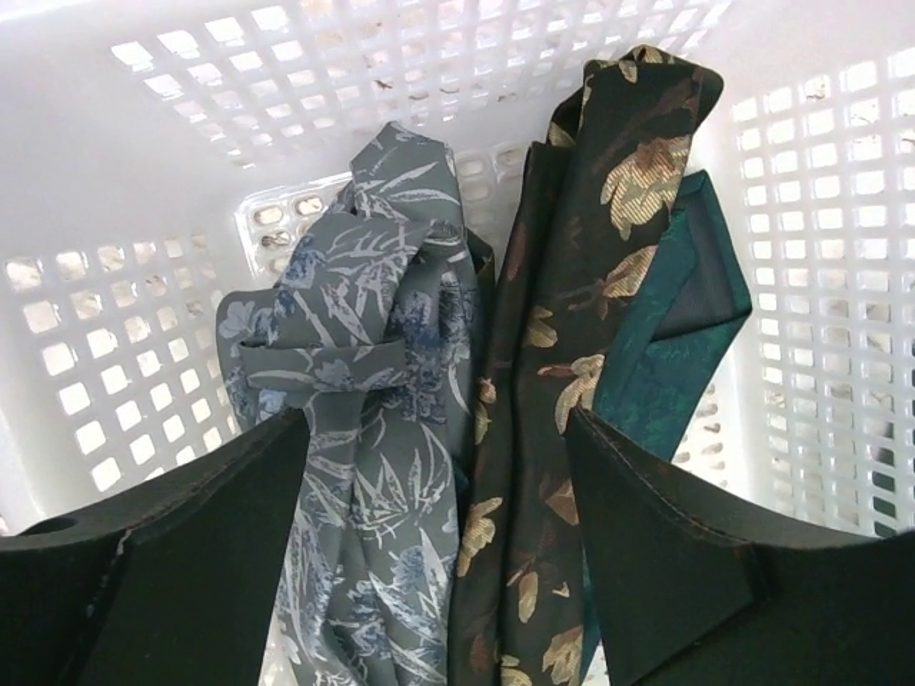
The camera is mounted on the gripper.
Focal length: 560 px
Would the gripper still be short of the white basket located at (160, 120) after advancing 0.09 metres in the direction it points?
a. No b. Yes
a
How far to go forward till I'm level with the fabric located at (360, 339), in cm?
1.6 centimetres
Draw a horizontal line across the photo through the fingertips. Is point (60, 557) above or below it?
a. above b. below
b
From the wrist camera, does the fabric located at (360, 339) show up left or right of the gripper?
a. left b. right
a
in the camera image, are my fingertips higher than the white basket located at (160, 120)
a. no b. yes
a
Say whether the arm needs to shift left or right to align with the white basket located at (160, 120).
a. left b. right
a
